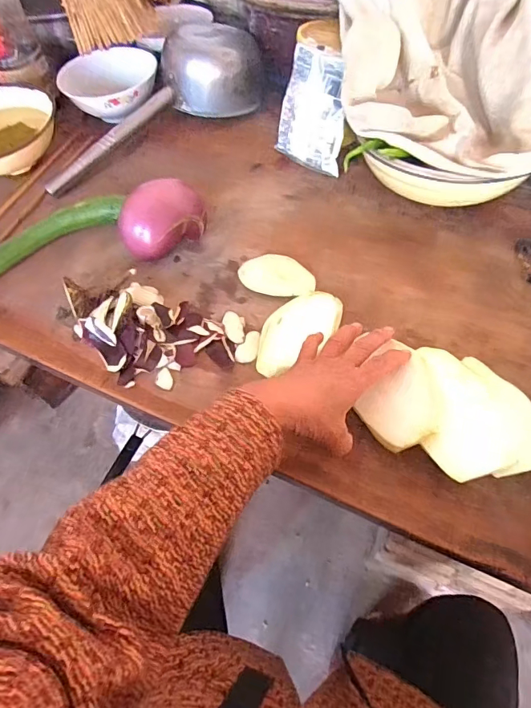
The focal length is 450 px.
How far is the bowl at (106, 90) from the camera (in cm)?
72.6
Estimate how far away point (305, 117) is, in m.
0.593
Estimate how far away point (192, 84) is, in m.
0.646
